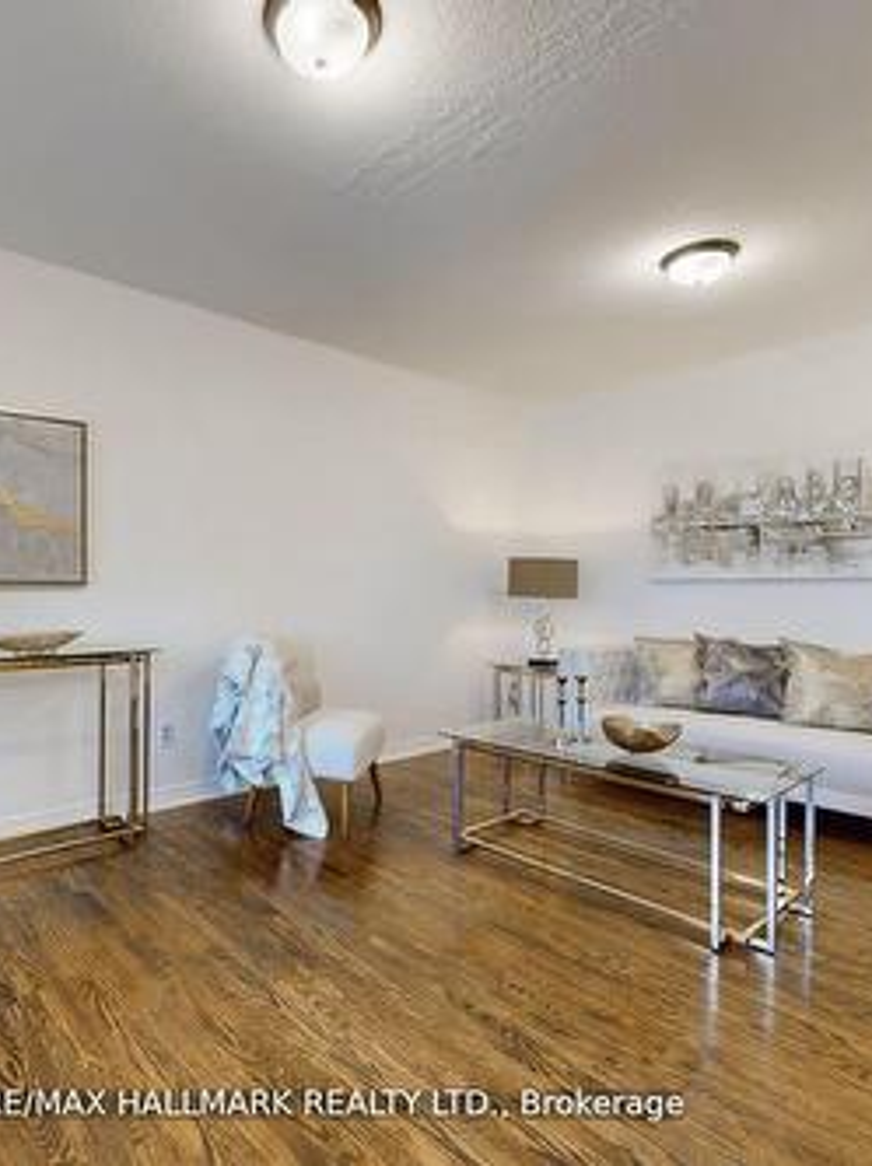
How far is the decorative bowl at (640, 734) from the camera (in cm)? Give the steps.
Edges: (600, 727), (679, 738)
Physical size ≈ 30.6 cm
Size in pixels = √((679 - 600)² + (738 - 727)²) = 80 px
Focal length ≈ 710 px
Distance from the camera = focal length × physical size / size in pixels = 710 × 30.6 / 80 = 271.6 cm
